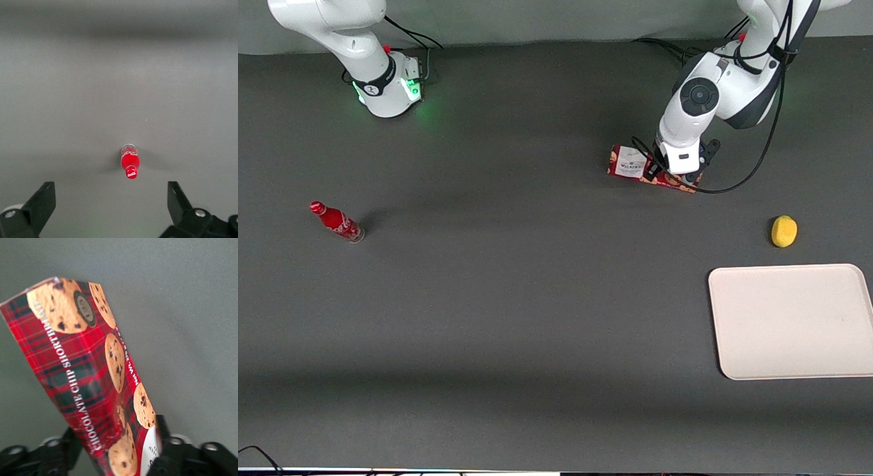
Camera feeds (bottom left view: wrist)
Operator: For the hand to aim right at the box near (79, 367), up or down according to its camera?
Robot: up
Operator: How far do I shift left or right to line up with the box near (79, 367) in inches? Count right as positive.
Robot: -0.5
